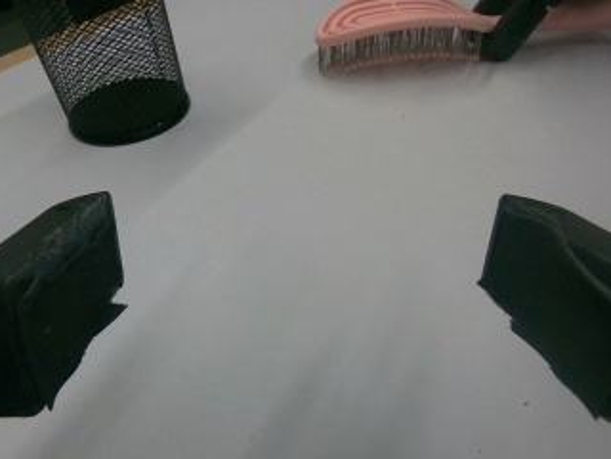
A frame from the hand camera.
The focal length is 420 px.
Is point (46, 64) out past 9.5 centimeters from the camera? Yes
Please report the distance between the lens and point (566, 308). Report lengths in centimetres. 7 centimeters, roughly.
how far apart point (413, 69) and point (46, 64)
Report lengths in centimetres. About 24 centimeters.
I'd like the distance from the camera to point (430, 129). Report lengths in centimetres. 25 centimeters or so.
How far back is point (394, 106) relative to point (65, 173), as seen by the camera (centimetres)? 4 centimeters, approximately.
